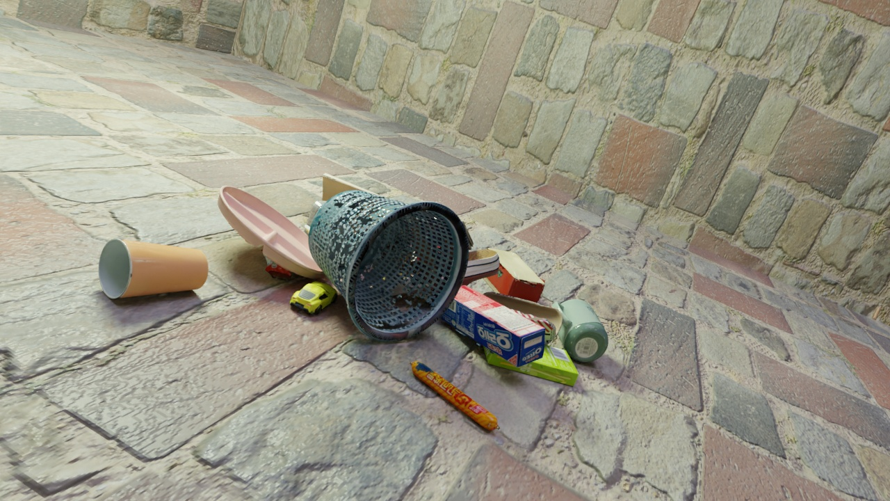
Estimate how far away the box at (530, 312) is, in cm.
114.7
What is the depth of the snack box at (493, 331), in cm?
104.1
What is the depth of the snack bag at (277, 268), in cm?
107.8
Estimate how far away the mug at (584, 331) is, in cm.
118.0
